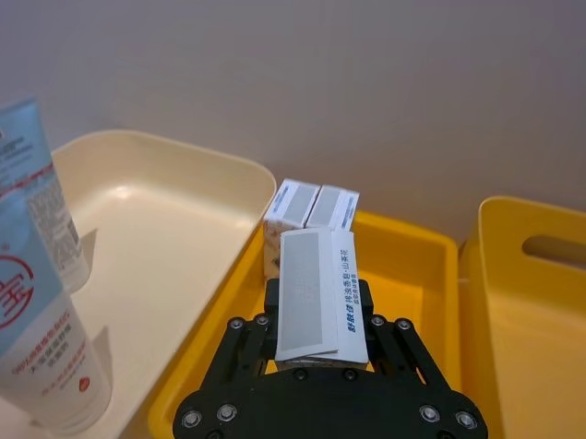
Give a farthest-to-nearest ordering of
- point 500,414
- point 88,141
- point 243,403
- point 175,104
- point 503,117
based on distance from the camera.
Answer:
point 88,141 → point 175,104 → point 503,117 → point 500,414 → point 243,403

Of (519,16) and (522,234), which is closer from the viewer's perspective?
(519,16)

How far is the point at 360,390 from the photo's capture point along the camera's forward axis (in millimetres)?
115

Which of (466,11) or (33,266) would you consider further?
(466,11)

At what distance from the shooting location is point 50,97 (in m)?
0.452

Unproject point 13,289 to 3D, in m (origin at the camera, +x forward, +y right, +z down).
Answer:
(0.191, -0.148, 0.037)

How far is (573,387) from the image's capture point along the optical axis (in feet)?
1.047

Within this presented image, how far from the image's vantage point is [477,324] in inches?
9.62

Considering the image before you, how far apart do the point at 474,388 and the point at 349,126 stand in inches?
9.29

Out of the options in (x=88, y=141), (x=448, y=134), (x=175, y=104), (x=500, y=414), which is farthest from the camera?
(x=88, y=141)

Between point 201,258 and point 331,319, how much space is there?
0.915ft

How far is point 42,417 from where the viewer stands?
0.233 m

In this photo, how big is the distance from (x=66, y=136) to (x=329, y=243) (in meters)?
0.473

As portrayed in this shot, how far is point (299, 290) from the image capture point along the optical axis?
0.150 m

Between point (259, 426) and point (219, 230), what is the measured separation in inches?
13.39

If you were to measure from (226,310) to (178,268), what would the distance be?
0.136 m

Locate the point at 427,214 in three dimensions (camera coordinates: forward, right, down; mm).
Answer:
(373, 139, -5)

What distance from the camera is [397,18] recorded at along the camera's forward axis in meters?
0.275

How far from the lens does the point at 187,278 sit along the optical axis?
0.375m

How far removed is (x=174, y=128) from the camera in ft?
1.366

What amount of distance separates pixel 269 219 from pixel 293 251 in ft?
0.470

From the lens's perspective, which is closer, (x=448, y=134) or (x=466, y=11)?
(x=466, y=11)

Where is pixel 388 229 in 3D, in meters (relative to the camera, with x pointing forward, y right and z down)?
(0.353, 0.093, 0.009)
